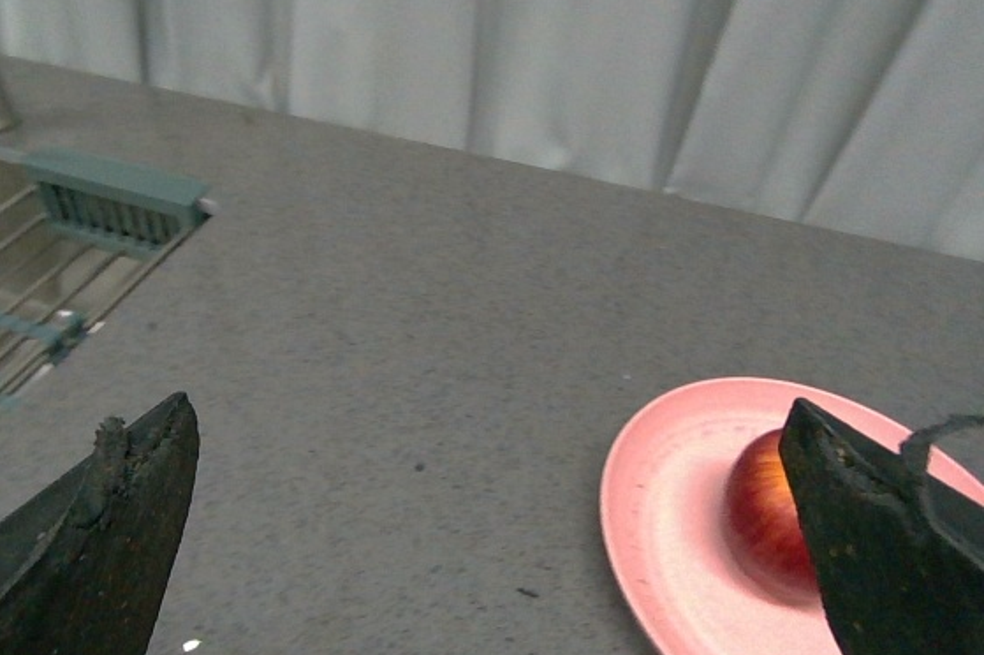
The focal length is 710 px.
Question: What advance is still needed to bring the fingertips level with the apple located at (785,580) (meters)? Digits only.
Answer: 0.140

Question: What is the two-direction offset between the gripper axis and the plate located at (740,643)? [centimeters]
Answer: right 14.7, down 25.3

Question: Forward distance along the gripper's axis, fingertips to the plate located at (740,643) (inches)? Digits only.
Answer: 5.1

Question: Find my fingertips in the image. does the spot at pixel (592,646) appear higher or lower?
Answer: lower

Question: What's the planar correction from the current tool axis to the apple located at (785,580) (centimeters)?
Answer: right 16.5, down 21.9

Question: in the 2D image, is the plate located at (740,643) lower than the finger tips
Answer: yes

